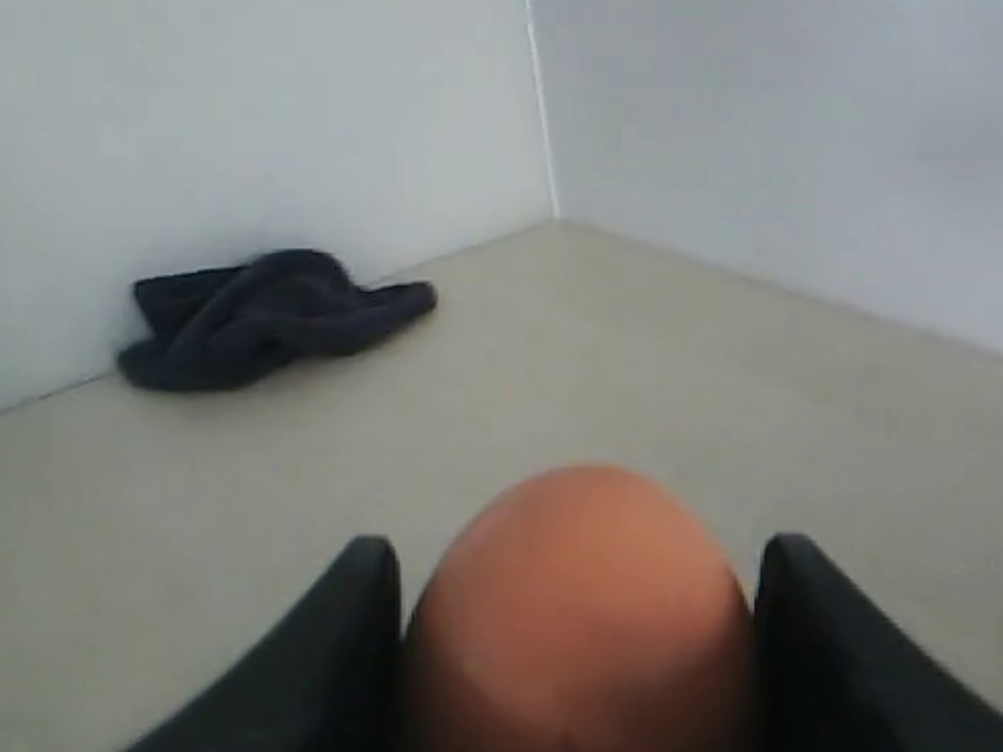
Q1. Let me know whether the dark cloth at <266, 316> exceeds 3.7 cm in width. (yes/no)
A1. yes

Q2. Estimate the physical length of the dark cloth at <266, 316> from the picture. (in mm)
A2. about 210 mm

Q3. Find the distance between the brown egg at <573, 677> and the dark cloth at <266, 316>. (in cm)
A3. about 58.2 cm

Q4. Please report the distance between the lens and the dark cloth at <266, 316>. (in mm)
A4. about 636 mm

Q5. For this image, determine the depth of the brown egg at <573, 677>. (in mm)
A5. about 92 mm

